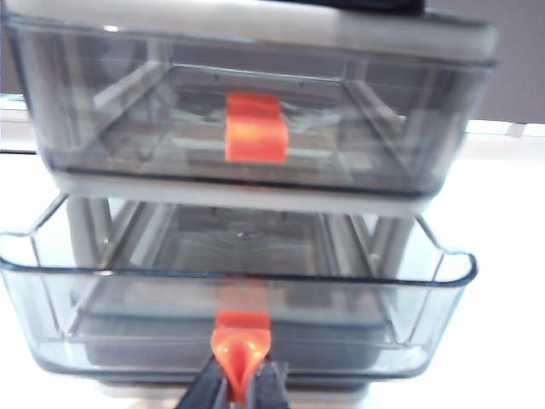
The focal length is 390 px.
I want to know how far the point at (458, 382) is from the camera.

Depth: 18.5 centimetres.

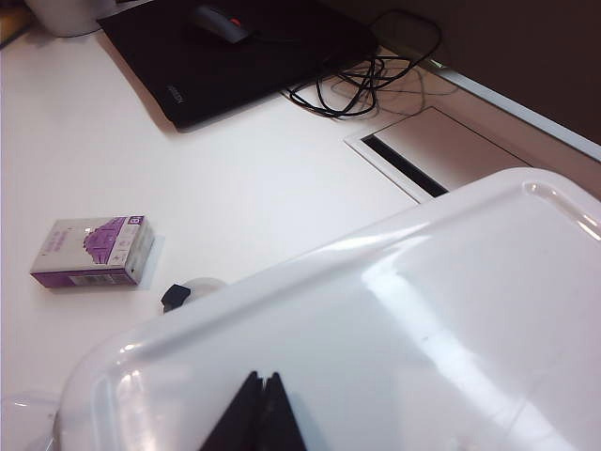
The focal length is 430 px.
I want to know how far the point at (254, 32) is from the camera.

Depth: 56.9 centimetres.

